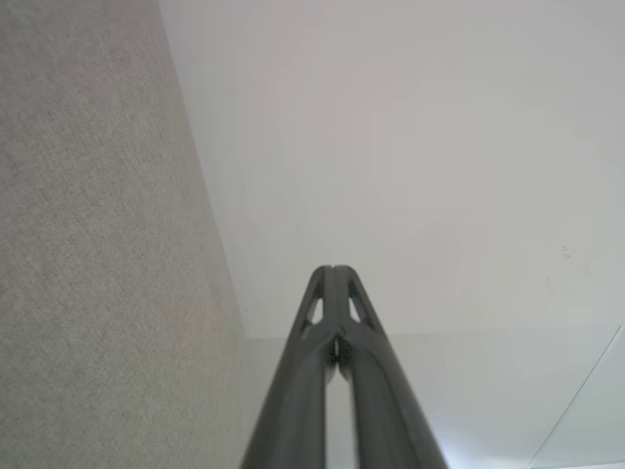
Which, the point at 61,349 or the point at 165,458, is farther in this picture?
the point at 165,458

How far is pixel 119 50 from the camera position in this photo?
0.843 ft

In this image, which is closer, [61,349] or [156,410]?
[61,349]

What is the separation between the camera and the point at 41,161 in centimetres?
18.5

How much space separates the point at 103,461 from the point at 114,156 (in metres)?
0.196

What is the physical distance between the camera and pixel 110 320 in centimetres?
23.6

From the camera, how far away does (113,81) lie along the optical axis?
248 millimetres

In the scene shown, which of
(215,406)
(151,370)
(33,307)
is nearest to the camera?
(33,307)

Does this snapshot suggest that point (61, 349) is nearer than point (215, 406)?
Yes

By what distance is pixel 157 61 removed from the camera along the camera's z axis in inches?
12.49

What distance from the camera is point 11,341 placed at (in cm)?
16.8

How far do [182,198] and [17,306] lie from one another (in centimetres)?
19.9

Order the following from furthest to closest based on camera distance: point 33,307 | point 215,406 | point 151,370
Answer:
point 215,406, point 151,370, point 33,307

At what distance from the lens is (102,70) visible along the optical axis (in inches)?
9.27

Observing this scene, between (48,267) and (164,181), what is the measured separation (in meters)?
0.146

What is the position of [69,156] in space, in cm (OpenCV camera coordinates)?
(-13.7, -4.4, 20.5)

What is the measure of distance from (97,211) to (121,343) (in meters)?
0.091

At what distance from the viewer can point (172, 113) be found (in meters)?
0.346

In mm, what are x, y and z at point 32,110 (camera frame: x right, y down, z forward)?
(-140, -62, 180)

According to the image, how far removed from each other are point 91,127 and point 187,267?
0.170m

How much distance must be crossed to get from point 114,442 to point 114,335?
0.070 m

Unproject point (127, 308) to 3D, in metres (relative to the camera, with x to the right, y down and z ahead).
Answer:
(-0.128, 0.051, 0.255)

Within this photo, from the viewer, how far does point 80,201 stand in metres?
0.212
